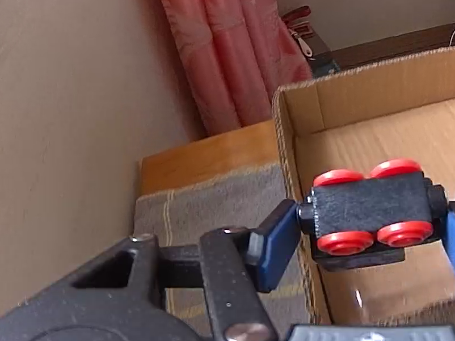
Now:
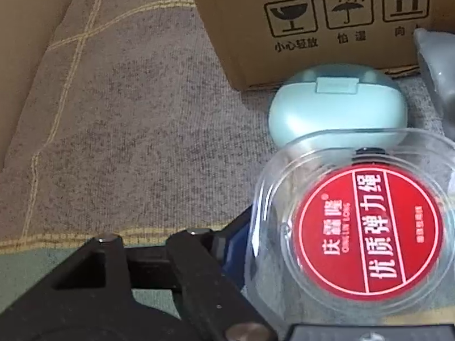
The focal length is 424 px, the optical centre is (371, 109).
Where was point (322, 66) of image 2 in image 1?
out of view
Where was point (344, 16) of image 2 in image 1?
hidden
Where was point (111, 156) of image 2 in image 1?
out of view
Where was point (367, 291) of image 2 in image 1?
out of view
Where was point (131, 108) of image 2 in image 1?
out of view
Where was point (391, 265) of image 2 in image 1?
out of view
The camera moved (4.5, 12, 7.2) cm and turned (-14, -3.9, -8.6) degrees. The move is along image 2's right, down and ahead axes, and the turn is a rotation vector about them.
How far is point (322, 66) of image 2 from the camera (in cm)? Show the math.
Match in image 1: out of view, so can't triangulate
Depth by eye ~ 19.0 cm
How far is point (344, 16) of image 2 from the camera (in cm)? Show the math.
Match in image 1: hidden, so can't triangulate
Depth by eye ~ 17.4 cm
